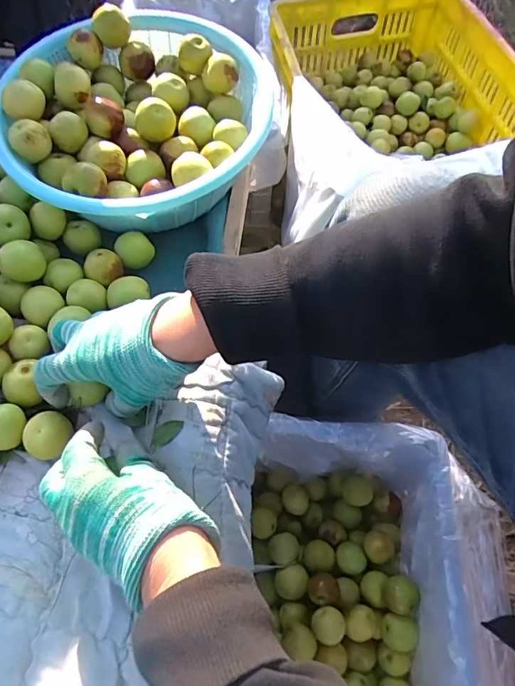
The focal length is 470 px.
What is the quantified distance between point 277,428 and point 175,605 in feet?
1.001

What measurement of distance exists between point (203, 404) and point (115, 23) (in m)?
0.417

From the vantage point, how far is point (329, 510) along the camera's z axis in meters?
0.612

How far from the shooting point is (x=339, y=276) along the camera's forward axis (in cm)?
27.7

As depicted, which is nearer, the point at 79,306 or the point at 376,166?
the point at 79,306

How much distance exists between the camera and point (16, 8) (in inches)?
25.09

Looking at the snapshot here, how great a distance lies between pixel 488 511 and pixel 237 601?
1.136 ft

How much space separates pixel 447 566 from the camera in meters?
0.452

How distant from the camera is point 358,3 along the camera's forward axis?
34.61 inches

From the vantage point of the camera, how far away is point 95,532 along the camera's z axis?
0.254 metres

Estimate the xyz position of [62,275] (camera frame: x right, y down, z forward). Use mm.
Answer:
(-179, -62, 420)

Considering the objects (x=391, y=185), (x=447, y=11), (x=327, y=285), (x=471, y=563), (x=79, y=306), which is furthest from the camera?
(x=447, y=11)

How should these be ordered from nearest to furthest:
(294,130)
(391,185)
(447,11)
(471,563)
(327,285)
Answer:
(327,285)
(391,185)
(471,563)
(294,130)
(447,11)

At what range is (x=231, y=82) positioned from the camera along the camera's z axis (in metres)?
0.483

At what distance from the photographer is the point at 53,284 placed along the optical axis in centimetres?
42.0

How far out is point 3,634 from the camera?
0.990 ft

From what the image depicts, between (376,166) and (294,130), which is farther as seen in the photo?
(294,130)

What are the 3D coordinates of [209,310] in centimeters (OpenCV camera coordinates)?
(-2.9, -1.9, 28.1)

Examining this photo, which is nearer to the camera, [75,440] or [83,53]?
[75,440]

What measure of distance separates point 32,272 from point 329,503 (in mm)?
452

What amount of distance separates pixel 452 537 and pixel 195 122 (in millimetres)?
484

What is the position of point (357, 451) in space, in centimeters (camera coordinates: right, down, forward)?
(10.9, 11.9, 51.6)

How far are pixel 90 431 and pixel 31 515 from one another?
89 mm
